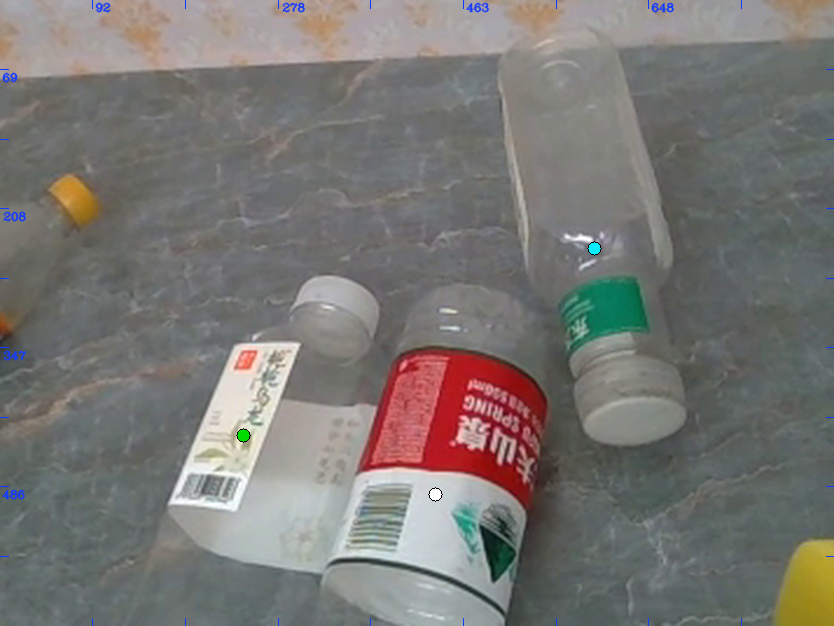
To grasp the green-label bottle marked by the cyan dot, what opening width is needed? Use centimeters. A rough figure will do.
6
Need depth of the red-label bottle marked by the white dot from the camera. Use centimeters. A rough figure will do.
32
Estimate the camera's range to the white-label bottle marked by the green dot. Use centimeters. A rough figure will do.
37
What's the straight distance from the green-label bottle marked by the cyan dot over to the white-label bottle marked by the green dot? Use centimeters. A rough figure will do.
16
